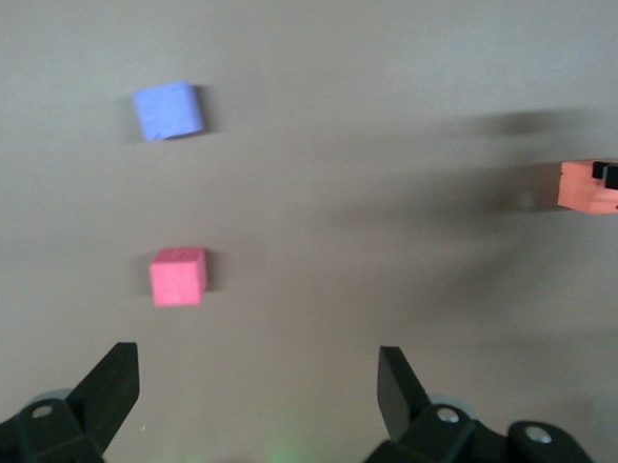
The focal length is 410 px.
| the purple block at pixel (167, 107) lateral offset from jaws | left: 126 millimetres |
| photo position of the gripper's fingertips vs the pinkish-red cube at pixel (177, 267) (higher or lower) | lower |
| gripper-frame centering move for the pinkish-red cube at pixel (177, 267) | left: 128 millimetres / down: 37 millimetres |
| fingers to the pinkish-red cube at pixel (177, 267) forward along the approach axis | 358 millimetres |
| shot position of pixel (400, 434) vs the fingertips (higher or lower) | lower |
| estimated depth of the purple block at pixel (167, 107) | 475 millimetres |
